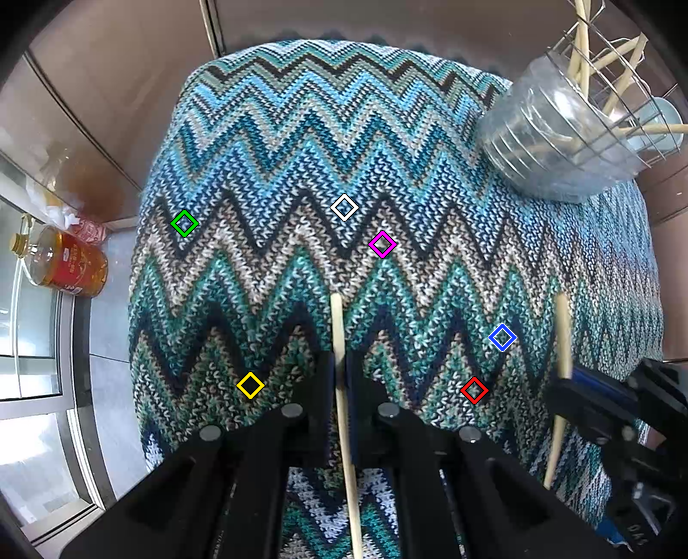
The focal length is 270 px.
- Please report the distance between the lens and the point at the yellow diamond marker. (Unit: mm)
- 113 mm
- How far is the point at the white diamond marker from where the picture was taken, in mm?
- 130 mm
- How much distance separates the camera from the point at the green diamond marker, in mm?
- 116 mm
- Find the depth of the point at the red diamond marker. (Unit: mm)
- 122 mm
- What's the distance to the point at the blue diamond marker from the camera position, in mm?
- 127 mm
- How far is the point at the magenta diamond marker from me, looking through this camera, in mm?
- 130 mm
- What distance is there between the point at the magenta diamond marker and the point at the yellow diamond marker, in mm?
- 94 mm
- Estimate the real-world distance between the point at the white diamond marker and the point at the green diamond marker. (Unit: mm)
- 84 mm
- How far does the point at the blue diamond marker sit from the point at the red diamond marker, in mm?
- 34 mm
